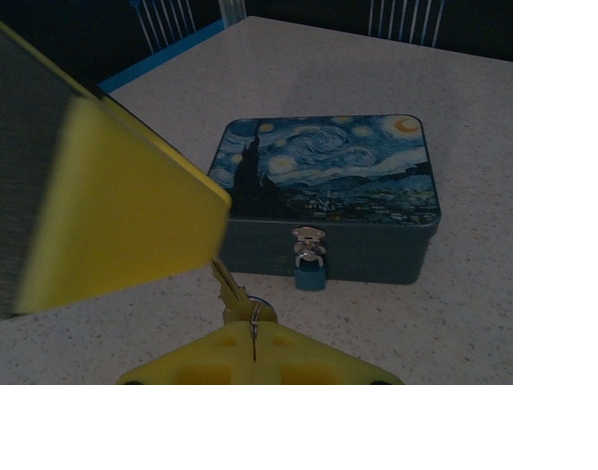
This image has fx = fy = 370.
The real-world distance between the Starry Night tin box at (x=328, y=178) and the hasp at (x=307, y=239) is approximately 5 centimetres.
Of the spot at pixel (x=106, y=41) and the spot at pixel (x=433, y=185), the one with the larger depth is the spot at pixel (x=106, y=41).
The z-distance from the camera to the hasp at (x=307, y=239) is 27 centimetres.
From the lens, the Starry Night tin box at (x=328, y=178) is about 28 centimetres away.
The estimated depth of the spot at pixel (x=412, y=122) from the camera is 31 centimetres.
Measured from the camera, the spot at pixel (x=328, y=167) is 29 centimetres away.
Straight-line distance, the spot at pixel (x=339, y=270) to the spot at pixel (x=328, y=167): 8 centimetres.
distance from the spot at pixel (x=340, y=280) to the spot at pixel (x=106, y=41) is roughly 61 centimetres
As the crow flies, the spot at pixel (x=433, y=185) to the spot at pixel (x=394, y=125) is 8 centimetres.
